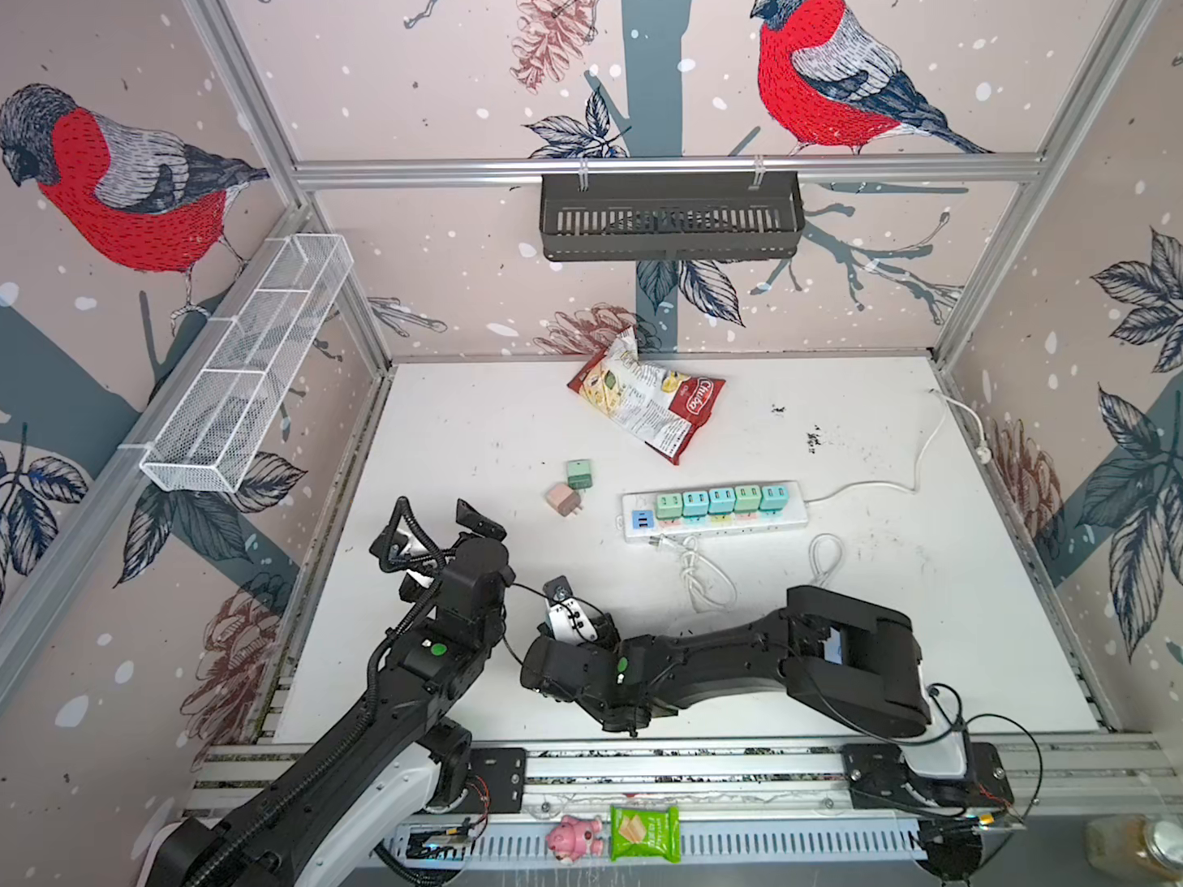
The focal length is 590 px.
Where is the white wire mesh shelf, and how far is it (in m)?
(210, 430), 0.725 m
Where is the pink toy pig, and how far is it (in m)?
(572, 840), 0.688 m
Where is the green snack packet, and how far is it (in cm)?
(634, 830), 70.0 cm
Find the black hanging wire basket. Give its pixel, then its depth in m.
(678, 216), 1.076 m
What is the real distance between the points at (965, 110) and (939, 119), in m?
0.035
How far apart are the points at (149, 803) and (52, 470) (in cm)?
41.3
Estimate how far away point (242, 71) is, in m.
0.815
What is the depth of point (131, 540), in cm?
67.3
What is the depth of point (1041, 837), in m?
0.708
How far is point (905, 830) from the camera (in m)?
0.716
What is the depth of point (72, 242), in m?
0.612
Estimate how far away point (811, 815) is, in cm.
72.3
